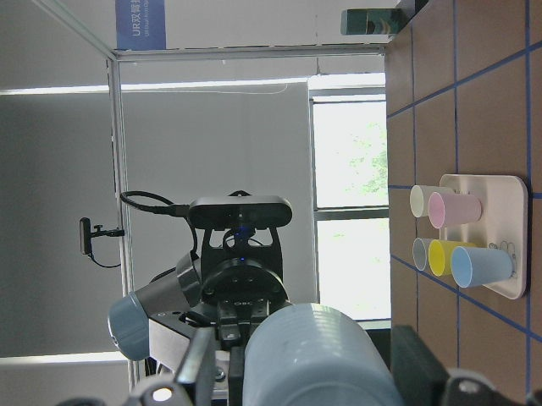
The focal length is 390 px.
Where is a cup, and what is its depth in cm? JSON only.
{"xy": [477, 266], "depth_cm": 68.2}
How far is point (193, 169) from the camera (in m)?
2.345
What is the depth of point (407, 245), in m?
1.214
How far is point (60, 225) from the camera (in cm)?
240.5
